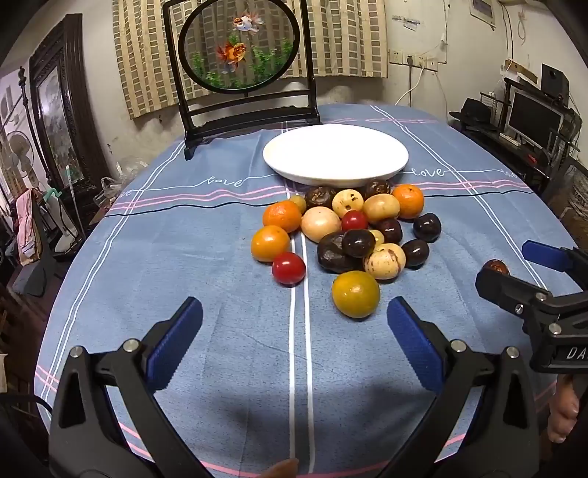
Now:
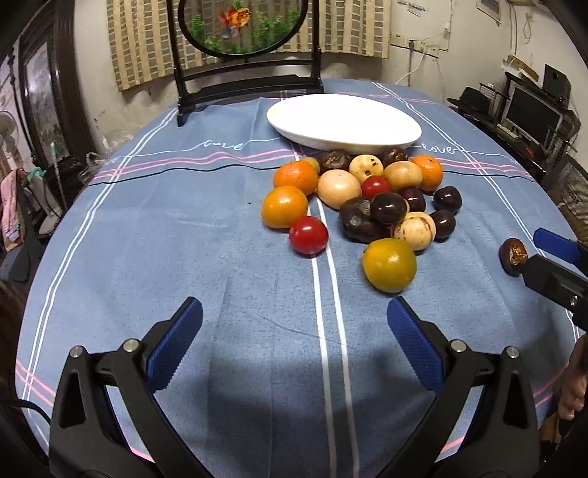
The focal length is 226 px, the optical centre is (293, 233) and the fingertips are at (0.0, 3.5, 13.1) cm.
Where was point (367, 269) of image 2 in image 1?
[335, 298]
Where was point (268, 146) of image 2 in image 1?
[264, 183]
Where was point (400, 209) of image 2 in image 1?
[366, 244]
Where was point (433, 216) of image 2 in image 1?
[404, 247]
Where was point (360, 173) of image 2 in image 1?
[341, 208]
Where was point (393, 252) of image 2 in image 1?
[355, 284]
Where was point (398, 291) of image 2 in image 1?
[364, 316]
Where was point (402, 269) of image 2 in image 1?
[363, 299]
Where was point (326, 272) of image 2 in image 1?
[301, 300]
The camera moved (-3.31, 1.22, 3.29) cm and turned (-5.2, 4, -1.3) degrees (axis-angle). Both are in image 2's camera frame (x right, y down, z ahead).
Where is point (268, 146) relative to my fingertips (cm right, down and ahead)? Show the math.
Same point in image 1: (264, 183)
Lens distortion: small
Corrected for the turn = (264, 183) rotated by (5.2, -4, 1.3) degrees = (248, 159)
Shift in x = 248 - 268 = -20 px
Pixels from centre = 248 - 293 = -45 px
Depth = (focal length * move right - pixels from centre * move ahead) / shift = (226 * (-3.31) - (-45) * 3.29) / (-20) = (-748.06 - (-148.05)) / (-20) = -600.01 / (-20) = 30.0 cm
Right of the camera ≈ -3.6 cm
Down from the camera ≈ -12.1 cm
Offset = (right, down, depth) - fingertips = (-3.6, -12.1, 30.0) - (0.0, 3.5, 13.1) = (-3.6, -15.6, 16.9) cm
Is that point where the fingertips would close? no
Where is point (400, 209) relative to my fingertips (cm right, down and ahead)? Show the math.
Same point in image 1: (366, 244)
Lens distortion: too large to triangulate
Depth by eye ≈ 16.4 cm
Right of the camera ≈ 8.4 cm
Down from the camera ≈ -1.9 cm
Offset = (right, down, depth) - fingertips = (8.4, -1.9, 16.4) - (0.0, 3.5, 13.1) = (8.4, -5.4, 3.3) cm
Is that point where the fingertips would close? no
